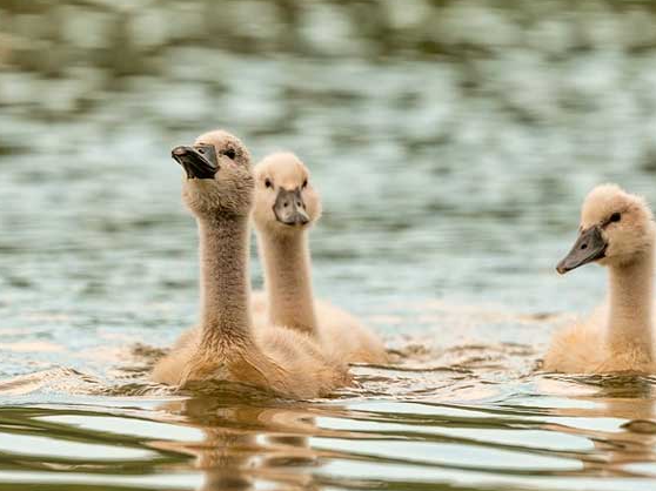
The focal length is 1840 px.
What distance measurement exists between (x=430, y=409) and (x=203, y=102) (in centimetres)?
1287

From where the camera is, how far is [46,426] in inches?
368

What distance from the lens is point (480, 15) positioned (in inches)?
1167

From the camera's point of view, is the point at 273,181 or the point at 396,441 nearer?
the point at 396,441

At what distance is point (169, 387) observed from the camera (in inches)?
413

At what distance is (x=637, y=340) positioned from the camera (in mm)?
11538

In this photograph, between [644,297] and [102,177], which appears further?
[102,177]

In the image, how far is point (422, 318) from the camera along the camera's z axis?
1434 cm

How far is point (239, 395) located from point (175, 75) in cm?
1484

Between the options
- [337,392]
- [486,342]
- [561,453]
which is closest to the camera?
[561,453]

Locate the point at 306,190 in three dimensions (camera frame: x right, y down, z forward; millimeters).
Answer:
(-143, -358, 12081)

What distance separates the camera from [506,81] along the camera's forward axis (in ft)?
79.4

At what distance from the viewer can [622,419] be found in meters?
9.80

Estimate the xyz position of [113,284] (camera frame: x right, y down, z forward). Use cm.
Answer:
(-174, 32, 1493)

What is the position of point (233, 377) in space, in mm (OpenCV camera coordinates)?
(-517, 722, 10053)

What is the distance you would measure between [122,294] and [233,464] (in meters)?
6.45

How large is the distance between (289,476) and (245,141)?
39.3 feet

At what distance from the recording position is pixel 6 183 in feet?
60.1

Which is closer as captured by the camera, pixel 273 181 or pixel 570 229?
pixel 273 181

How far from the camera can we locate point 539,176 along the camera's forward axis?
19106mm

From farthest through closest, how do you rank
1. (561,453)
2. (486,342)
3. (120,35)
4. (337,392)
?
(120,35)
(486,342)
(337,392)
(561,453)

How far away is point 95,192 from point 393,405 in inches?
327

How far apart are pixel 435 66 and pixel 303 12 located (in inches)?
177
